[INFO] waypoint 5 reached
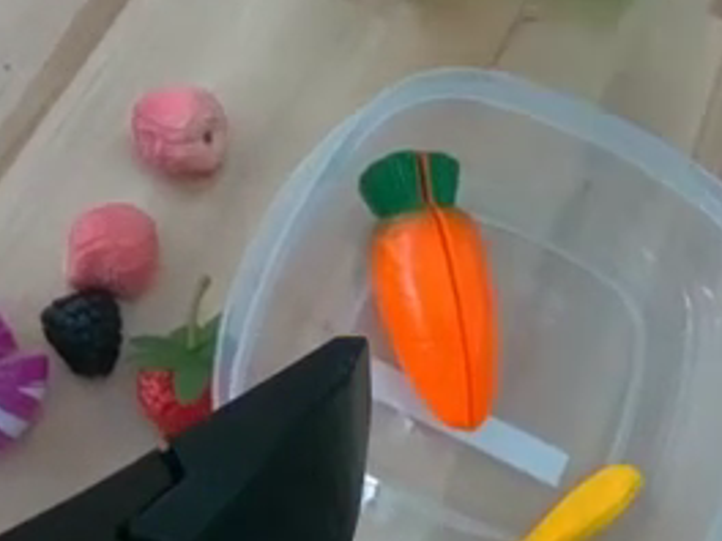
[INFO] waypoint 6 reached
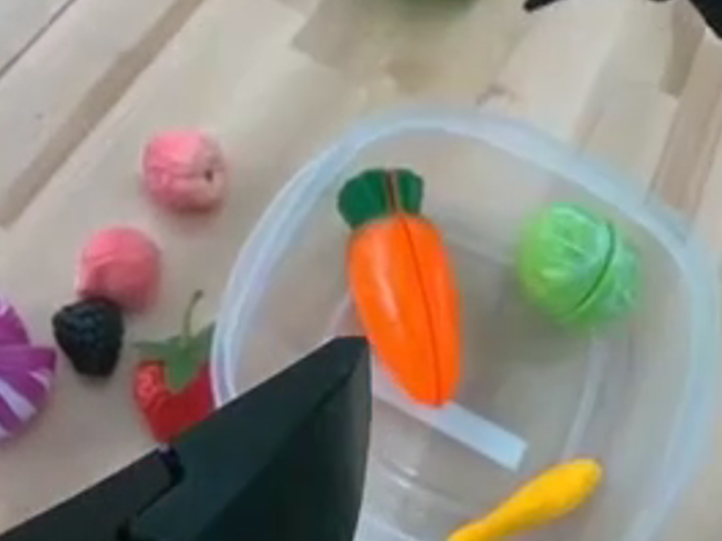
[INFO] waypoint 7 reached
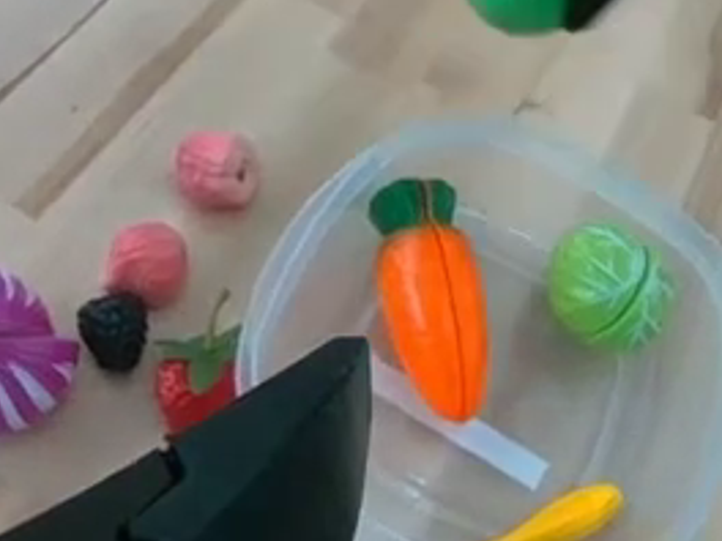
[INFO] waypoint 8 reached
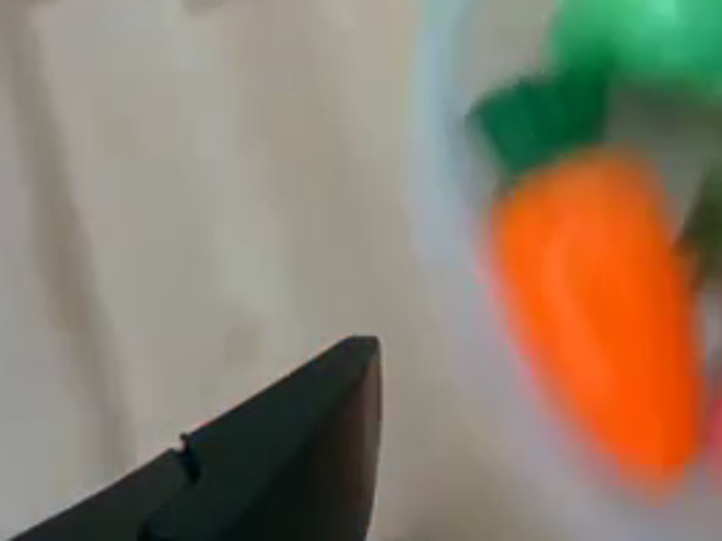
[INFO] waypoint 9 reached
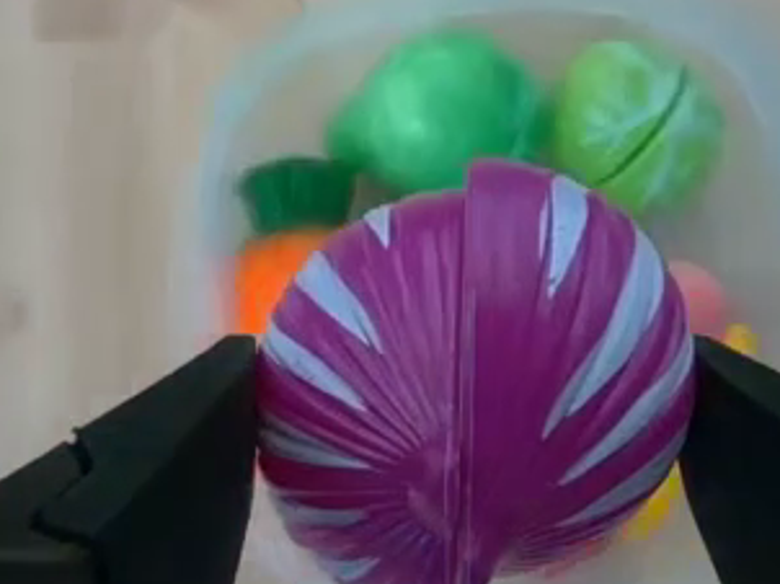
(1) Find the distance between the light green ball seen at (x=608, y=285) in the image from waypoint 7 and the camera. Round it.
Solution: Maybe 0.33 m.
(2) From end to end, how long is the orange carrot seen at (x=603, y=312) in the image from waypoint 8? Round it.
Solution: It's about 0.09 m long.
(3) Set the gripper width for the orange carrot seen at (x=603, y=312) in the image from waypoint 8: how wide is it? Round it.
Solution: I'd estimate 0.04 m.
